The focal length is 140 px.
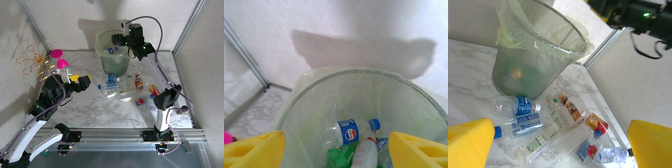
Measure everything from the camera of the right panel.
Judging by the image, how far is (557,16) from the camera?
509 millimetres

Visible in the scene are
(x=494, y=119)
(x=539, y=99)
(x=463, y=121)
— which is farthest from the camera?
(x=539, y=99)

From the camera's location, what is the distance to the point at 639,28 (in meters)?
0.274

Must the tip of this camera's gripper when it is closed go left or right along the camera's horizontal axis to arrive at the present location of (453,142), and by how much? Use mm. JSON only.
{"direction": "left", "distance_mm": 50}

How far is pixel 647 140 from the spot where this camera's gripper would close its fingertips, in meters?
0.052

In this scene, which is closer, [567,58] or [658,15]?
[658,15]

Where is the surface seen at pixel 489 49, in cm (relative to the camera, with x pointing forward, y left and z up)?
(59.5, 30.8, 15.0)

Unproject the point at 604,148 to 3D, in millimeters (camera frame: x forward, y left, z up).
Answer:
(598, -198, -285)

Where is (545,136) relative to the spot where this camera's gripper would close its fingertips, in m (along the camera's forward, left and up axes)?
(0.319, 0.045, -0.133)

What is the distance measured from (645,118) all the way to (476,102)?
2.629 feet

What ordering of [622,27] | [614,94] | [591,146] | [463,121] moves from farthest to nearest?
[614,94] > [591,146] > [463,121] > [622,27]

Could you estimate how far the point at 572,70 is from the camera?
869 millimetres

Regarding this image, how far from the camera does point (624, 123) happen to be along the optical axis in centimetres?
81.7

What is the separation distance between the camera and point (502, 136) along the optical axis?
0.400 meters

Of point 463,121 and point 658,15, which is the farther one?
point 463,121

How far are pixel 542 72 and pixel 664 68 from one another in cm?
63.3

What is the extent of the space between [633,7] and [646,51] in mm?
589

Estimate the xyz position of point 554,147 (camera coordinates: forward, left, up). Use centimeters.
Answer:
(43.7, 1.7, -20.4)

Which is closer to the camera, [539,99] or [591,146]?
[591,146]

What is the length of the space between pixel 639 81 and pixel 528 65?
0.661m

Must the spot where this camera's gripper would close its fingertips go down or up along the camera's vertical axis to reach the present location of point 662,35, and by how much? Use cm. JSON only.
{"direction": "up", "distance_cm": 12.1}

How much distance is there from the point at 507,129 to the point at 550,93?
0.871 feet

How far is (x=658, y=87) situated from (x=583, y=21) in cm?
51.4

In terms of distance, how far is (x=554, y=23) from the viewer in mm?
524

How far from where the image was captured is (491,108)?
0.438 m

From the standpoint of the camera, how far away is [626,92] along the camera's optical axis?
2.685 ft

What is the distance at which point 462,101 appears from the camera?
1.320ft
